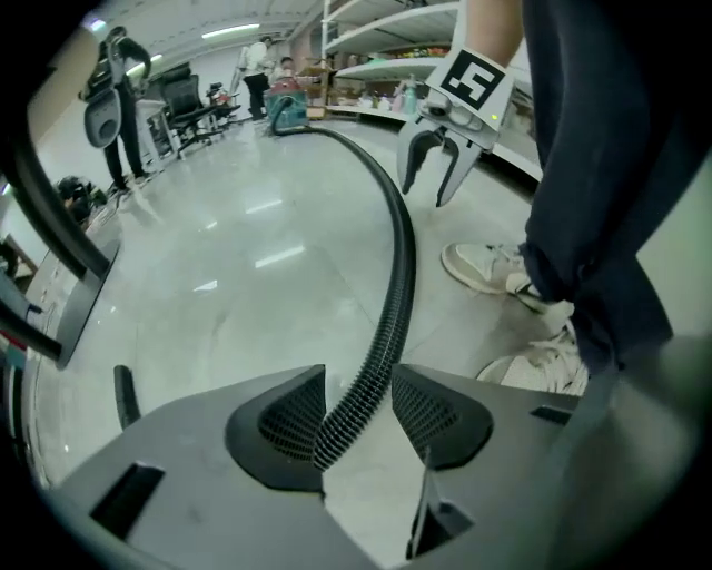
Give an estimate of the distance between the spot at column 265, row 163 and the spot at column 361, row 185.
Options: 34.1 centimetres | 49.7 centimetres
49.7 centimetres
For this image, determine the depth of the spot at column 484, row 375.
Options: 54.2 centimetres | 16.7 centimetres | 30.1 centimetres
16.7 centimetres
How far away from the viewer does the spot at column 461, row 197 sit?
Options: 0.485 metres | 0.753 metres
0.485 metres
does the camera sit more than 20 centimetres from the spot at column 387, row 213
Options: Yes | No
Yes
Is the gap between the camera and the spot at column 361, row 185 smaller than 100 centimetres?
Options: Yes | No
Yes
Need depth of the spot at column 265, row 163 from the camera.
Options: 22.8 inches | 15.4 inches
22.8 inches
